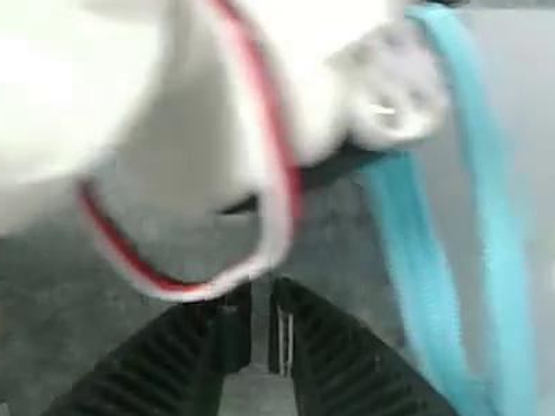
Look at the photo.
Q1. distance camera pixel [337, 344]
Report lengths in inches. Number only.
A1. 4.3

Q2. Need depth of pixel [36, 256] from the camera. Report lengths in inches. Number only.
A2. 9.0

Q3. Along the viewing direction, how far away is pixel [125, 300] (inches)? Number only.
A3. 9.1

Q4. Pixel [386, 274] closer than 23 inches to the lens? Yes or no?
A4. yes

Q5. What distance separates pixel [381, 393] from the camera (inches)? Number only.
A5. 3.8

